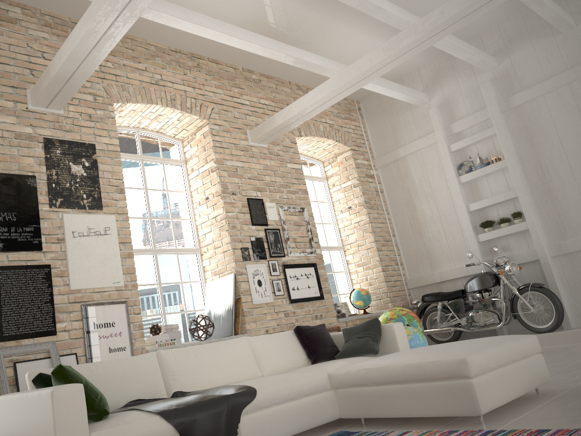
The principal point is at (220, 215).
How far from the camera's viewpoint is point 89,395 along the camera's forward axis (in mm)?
2832

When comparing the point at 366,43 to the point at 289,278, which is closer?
the point at 289,278

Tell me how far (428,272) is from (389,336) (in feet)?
14.6

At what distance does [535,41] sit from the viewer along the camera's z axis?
735cm

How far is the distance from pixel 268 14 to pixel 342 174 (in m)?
3.47

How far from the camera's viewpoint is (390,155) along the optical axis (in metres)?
9.06

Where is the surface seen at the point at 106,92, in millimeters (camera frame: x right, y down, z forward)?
(-1357, -1453, 5999)

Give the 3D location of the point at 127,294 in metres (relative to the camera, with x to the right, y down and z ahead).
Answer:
(-0.99, 0.83, 5.35)

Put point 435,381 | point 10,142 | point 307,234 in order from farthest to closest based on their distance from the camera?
1. point 307,234
2. point 10,142
3. point 435,381

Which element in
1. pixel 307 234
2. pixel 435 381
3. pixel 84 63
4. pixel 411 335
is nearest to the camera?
pixel 435 381

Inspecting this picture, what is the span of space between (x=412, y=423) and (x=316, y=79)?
20.6 ft

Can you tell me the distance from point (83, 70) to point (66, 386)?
3.24m

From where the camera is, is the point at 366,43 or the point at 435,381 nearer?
the point at 435,381

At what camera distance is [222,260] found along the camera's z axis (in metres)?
6.61

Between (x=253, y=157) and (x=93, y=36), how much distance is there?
3.36 m

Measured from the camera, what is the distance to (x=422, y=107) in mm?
8673

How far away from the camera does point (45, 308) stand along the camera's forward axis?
4.75 meters

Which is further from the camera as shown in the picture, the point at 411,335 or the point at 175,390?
the point at 411,335

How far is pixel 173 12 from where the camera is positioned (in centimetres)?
528

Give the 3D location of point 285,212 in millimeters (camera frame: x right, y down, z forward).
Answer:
(941, -49, 7331)

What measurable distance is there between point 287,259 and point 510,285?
3123mm

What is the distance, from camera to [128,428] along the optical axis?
2.72m

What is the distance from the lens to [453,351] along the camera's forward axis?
3258 millimetres
